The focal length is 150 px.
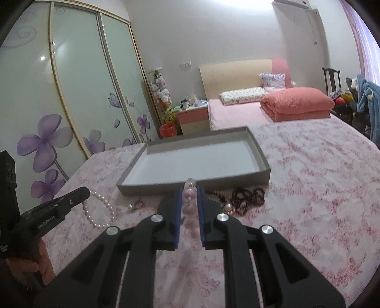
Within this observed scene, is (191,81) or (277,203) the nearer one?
(277,203)

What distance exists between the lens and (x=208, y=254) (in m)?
0.169

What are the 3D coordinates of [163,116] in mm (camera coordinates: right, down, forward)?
(-413, -614, 2285)

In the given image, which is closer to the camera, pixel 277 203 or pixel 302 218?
pixel 302 218

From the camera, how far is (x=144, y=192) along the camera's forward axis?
29.6cm

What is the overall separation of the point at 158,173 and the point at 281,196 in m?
0.288

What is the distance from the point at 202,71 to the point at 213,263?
231.6 centimetres

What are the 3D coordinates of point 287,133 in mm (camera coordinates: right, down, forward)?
(301, -65, 372)

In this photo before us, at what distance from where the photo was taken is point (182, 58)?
1.928 meters

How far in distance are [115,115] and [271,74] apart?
2.238m

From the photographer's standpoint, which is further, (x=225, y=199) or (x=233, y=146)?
(x=233, y=146)

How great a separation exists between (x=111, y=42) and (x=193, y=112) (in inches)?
60.79

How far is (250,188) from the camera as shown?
25.1cm

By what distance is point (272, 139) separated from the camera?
1.207 ft

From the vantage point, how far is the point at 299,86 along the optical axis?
1.822 m

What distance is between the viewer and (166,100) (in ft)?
6.958

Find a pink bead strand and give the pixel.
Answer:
[189, 208]

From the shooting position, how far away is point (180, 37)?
1.744 metres
